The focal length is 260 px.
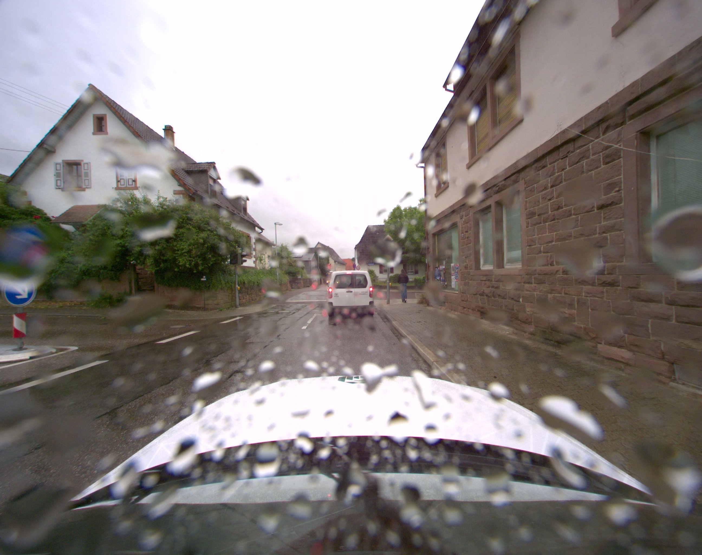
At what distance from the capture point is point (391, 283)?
29.1m

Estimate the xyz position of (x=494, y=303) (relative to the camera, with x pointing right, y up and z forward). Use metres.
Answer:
(3.44, -0.67, 6.51)

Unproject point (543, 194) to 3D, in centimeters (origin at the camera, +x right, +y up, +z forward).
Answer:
(347, 149, 487)

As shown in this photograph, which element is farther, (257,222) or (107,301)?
(257,222)

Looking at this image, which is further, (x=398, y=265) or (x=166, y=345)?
(x=398, y=265)

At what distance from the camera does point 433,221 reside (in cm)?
1072

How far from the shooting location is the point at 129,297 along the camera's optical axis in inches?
499

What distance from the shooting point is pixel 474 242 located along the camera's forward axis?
7615mm

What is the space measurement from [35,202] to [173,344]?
444 inches

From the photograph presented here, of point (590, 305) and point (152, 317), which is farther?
point (152, 317)

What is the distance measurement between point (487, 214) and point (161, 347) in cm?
1495

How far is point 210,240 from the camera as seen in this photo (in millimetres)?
11771

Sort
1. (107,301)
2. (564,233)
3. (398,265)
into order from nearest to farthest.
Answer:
(564,233)
(107,301)
(398,265)

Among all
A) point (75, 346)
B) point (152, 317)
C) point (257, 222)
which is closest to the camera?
point (75, 346)

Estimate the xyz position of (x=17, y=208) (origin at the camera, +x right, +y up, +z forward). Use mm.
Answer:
(-16836, 3301, 13056)

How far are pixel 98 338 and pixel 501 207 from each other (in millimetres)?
10138

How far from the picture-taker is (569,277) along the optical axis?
4.30m

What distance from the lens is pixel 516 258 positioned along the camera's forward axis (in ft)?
19.9

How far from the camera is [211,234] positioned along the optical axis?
11627 millimetres

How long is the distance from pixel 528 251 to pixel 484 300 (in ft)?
6.67

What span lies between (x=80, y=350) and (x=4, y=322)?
1.30m

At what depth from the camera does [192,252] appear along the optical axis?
1086cm

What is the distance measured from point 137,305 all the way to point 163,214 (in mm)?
4597
